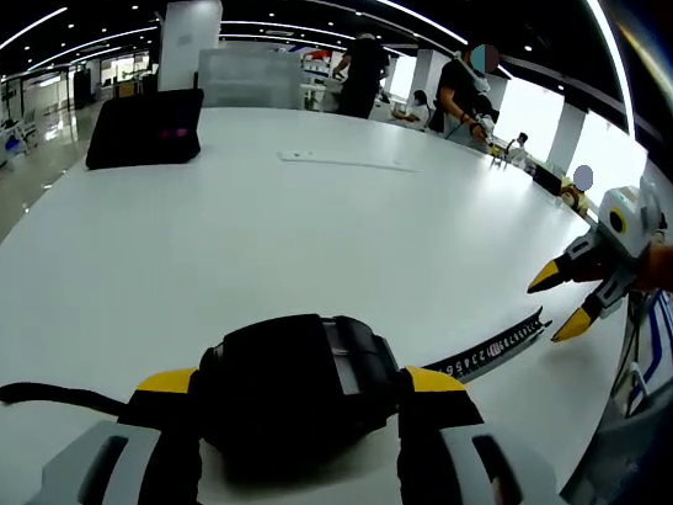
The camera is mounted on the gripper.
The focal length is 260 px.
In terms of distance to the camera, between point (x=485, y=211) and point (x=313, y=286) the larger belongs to point (x=485, y=211).
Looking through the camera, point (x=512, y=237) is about 17.0 inches away.
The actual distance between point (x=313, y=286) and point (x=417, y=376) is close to 5.7 inches.
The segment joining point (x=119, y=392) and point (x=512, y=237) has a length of 23.7 inches.
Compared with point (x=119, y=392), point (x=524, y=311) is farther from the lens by 6.1 inches.
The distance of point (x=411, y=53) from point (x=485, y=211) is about 274.5 inches.
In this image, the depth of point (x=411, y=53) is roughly 199.1 inches.
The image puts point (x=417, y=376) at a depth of 3.7 inches.
